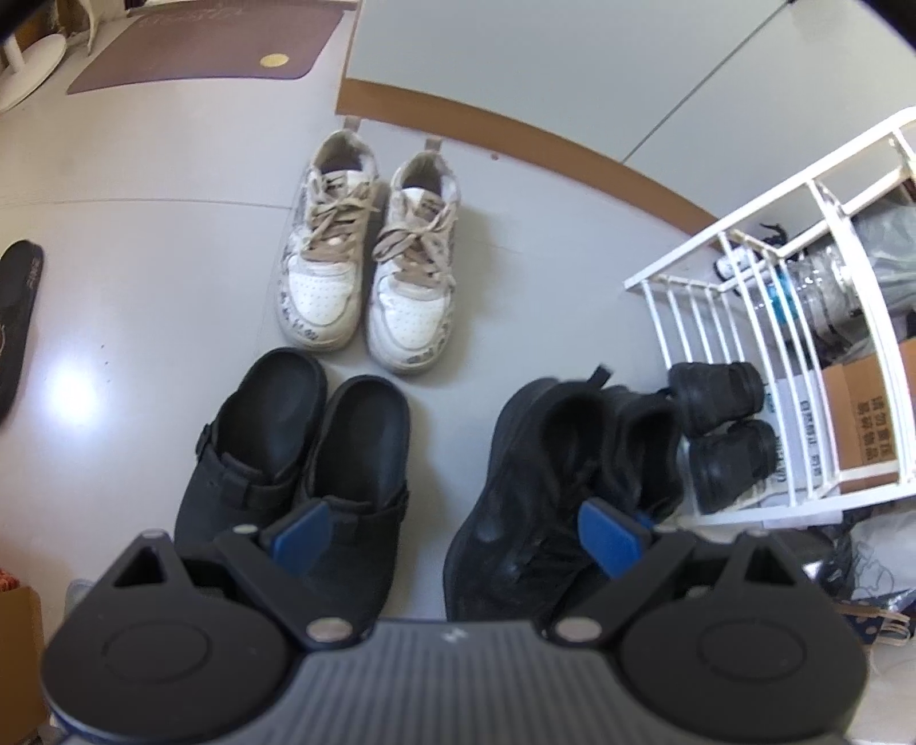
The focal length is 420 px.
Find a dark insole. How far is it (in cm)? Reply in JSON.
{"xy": [360, 464], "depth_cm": 44.1}
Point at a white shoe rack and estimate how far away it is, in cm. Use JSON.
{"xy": [714, 321], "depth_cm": 74.8}
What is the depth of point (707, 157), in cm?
56.9
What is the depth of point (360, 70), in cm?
48.0
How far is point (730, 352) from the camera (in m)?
0.742
